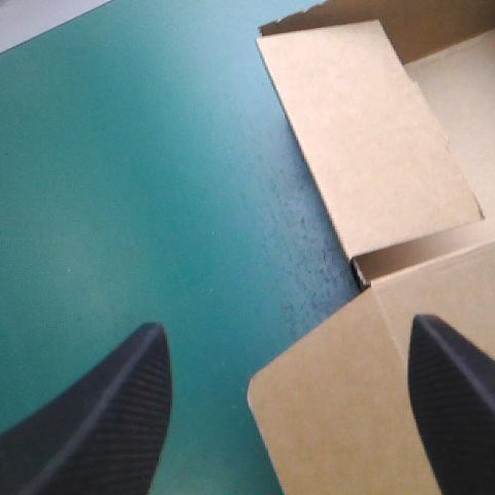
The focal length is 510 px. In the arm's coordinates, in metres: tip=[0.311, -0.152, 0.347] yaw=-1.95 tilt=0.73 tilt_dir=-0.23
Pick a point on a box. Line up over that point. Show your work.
Box: at (454, 123)
Spot straight below the gripper: (340, 393)
Error right in the picture ≈ 0.108 m
Error up in the picture ≈ 0.210 m
Picture right, in the arm's axes = (cos(yaw), sin(yaw)) = (cos(-1.95), sin(-1.95)) = (-0.370, -0.929)
Picture up, in the arm's axes = (-sin(yaw), cos(yaw)) = (0.929, -0.370)
Move = error right · picture right + error up · picture up = 0.108 · (-0.370, -0.929) + 0.210 · (0.929, -0.370) = (0.155, -0.178) m
Target = tip + move = (0.311, -0.152) + (0.155, -0.178) = (0.466, -0.330) m
Distance to move = √(0.155² + (-0.178)²) = 0.236 m
Lined up before the move (within 0.02 m)? 0.236 ≥ 0.02, so no
